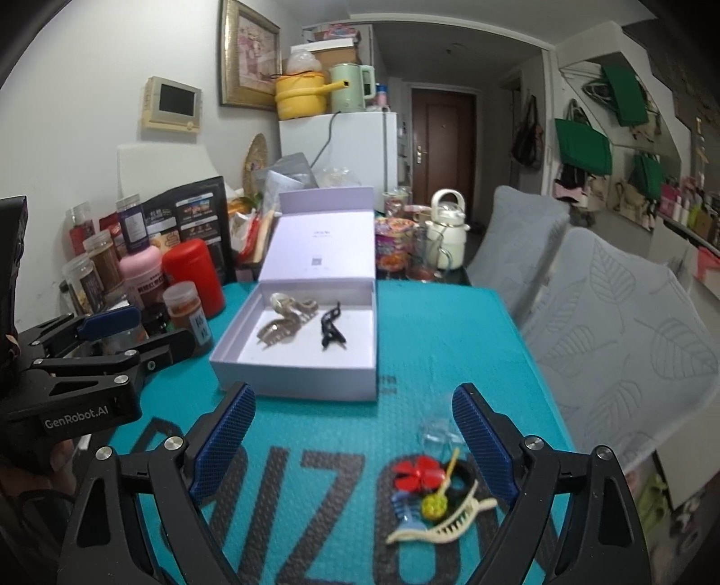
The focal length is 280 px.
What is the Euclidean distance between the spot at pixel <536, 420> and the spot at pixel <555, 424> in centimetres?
2.9 cm
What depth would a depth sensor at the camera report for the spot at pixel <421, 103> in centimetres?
297.6 cm
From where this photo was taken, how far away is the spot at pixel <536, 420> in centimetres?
28.0 cm
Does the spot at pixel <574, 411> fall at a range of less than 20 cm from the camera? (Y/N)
N
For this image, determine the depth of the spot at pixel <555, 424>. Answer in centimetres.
26.5 cm
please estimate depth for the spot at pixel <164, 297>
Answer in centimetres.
36.1 cm
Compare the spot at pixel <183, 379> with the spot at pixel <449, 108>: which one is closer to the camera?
The spot at pixel <183, 379>
